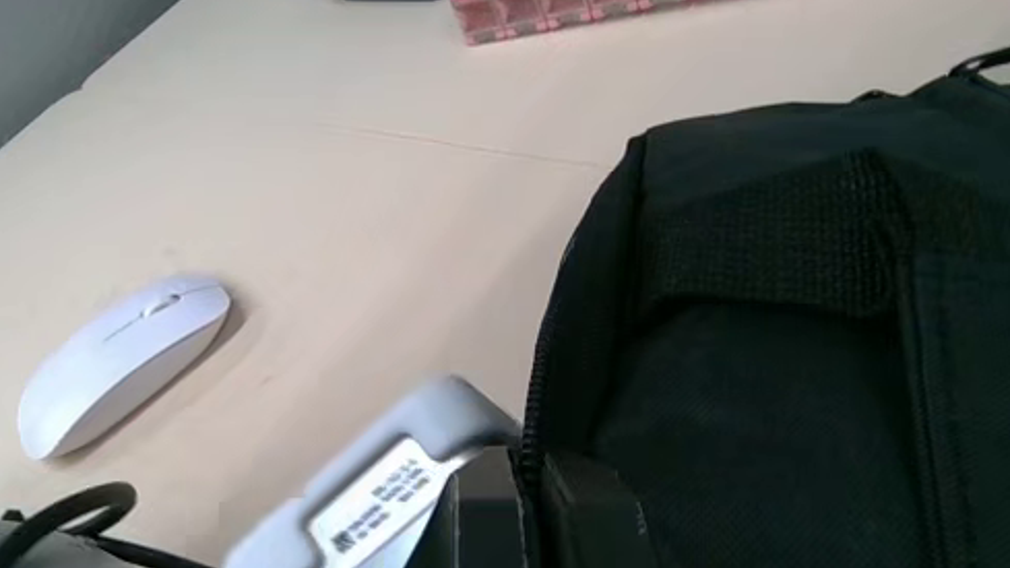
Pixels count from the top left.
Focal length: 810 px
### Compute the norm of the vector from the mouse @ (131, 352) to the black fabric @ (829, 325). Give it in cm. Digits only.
30.4

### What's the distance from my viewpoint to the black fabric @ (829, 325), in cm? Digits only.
12.2

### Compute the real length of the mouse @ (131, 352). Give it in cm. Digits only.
11.1

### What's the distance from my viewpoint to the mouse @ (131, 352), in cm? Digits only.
35.3

